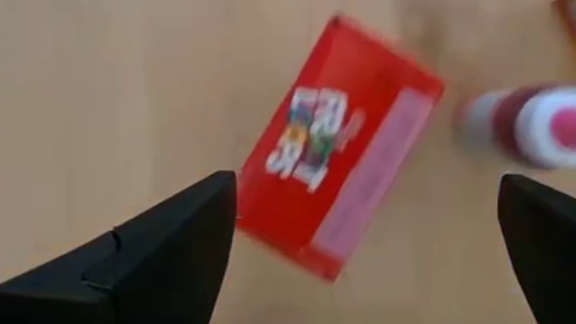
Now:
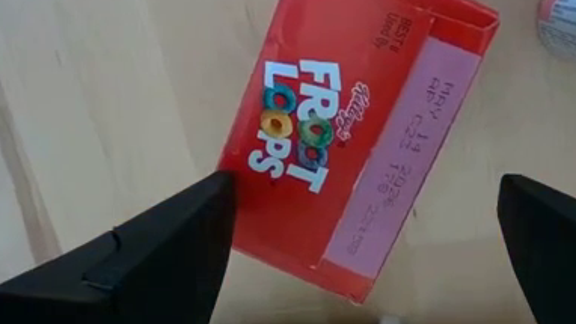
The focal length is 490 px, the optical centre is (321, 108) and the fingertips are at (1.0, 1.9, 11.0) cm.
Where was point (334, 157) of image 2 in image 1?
[331, 163]
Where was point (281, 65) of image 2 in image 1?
[306, 93]
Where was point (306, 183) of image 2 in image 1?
[305, 185]
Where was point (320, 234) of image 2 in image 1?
[311, 223]
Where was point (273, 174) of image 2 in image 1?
[282, 175]
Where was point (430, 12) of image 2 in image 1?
[409, 69]
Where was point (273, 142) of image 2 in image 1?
[289, 147]
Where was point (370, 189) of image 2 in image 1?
[349, 186]
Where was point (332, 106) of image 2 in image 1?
[336, 125]
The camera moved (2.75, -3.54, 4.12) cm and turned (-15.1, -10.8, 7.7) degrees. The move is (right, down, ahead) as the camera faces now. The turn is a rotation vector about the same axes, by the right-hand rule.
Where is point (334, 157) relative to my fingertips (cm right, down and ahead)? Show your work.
Match in image 1: (331, 163)
Lens distortion: small
With the camera's turn undone = (331, 163) rotated by (15.1, 10.8, -7.7) degrees = (424, 25)
Disparity in y = 25 - 157 = -132 px
Pixels from centre = 25 - 108 = -83 px
Depth = (focal length * move down - pixels from centre * move ahead) / disparity = (490 * (-3.54) - (-83) * 4.12) / (-132) = (-1734.6 - (-341.96)) / (-132) = -1392.64 / (-132) = 10.6 cm
Right of the camera = (x - centre x) * depth / focal length = (334 - 321) * 10.6 / 490 = 0.3 cm
Down from the camera = (y - centre y) * depth / focal length = (157 - 108) * 10.6 / 490 = 1.1 cm
Offset = (right, down, depth) - fingertips = (0.3, 1.1, 10.6) - (1.0, 1.9, 11.0) = (-0.7, -0.8, -0.4) cm
Would the fingertips close on that exact spot? yes
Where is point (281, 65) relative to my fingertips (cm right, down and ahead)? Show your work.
Match in image 1: (306, 93)
Lens distortion: small
With the camera's turn undone = (306, 93) rotated by (15.1, 10.8, -7.7) degrees = (390, -46)
Disparity in y = -46 - 65 = -111 px
Pixels from centre = -46 - 108 = -154 px
Depth = (focal length * move down - pixels from centre * move ahead) / disparity = (490 * (-3.54) - (-154) * 4.12) / (-111) = (-1734.6 - (-634.48)) / (-111) = -1100.12 / (-111) = 9.9 cm
Right of the camera = (x - centre x) * depth / focal length = (281 - 321) * 9.9 / 490 = -0.8 cm
Down from the camera = (y - centre y) * depth / focal length = (65 - 108) * 9.9 / 490 = -0.9 cm
Offset = (right, down, depth) - fingertips = (-0.8, -0.9, 9.9) - (1.0, 1.9, 11.0) = (-1.8, -2.8, -1.1) cm
Would the fingertips close on that exact spot? no
